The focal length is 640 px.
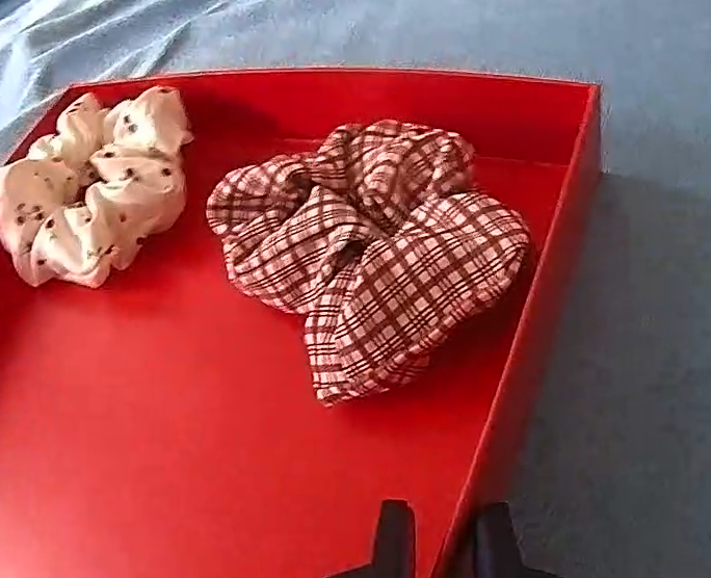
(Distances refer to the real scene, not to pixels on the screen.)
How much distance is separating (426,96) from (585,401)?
4.03 inches

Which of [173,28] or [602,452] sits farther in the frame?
[173,28]

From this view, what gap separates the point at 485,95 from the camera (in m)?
0.179

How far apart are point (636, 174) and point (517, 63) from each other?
74 mm

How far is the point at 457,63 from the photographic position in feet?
0.789

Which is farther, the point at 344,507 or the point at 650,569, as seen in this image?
the point at 344,507

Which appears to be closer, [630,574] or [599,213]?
[630,574]

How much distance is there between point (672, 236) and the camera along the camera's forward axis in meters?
0.167

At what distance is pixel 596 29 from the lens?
23.1 centimetres

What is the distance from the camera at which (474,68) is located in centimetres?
23.5

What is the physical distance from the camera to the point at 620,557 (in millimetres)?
123

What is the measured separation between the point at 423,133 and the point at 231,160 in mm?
89

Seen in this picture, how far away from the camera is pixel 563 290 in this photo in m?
0.161

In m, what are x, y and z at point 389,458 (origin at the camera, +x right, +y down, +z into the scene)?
(0.008, 0.041, 0.151)

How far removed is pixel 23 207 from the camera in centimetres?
22.1

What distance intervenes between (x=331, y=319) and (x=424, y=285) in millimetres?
24

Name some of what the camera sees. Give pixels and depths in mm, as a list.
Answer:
- white scrunchie (94, 203): 211 mm
- tray (133, 468): 174 mm
- checked scrunchie (367, 254): 151 mm

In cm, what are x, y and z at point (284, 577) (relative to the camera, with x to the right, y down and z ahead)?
(-1.9, 6.9, 14.2)
